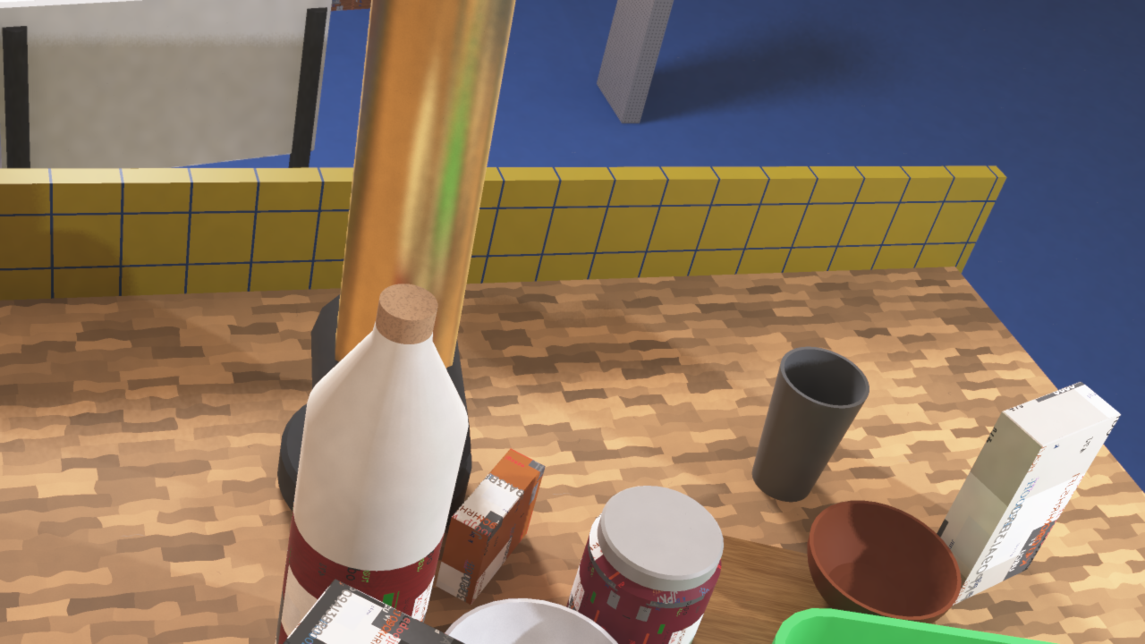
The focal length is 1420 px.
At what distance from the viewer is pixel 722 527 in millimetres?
1097

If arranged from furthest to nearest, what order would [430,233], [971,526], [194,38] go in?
[194,38] > [971,526] > [430,233]

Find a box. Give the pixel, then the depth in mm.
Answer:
(1023, 484), 1006 mm

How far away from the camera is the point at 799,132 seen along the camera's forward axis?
3638 mm

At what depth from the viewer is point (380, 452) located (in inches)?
29.04

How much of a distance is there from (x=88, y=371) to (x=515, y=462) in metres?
0.34

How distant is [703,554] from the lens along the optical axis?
0.92 meters

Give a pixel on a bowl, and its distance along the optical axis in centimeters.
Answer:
(881, 563), 108.9 centimeters

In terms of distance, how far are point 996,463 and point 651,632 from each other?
0.29 m

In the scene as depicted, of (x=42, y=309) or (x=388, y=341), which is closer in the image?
(x=388, y=341)

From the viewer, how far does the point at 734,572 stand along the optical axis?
1060 mm

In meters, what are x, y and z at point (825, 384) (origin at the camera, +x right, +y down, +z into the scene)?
(0.200, 0.049, 1.127)

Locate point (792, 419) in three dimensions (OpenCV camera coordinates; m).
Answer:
(0.167, 0.074, 1.080)

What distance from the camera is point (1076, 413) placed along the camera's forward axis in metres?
1.02

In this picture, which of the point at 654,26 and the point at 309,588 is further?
the point at 654,26

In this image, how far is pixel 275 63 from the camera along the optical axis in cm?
188.4

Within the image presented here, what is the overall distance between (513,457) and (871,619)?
0.27 meters

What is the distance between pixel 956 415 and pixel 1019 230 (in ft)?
7.73

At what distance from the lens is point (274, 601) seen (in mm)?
951
